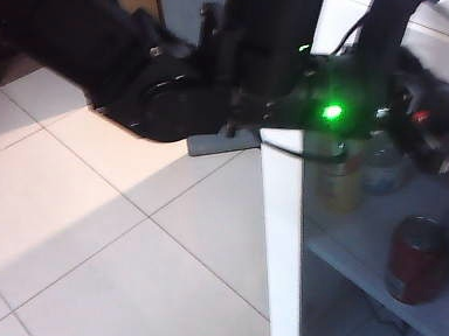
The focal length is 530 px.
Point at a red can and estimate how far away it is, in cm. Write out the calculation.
Location: (416, 257)
Edge pixels: (389, 256), (446, 265)
Apparent size = sqrt((446 - 389)**2 + (265 - 256)**2) = 58 px
True size ~ 6.7 cm
Depth = focal length * true size / apparent size = 530 * 6.7 / 58 = 61.2 cm
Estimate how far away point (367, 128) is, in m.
0.37
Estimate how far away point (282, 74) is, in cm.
34.1
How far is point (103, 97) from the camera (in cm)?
32.8
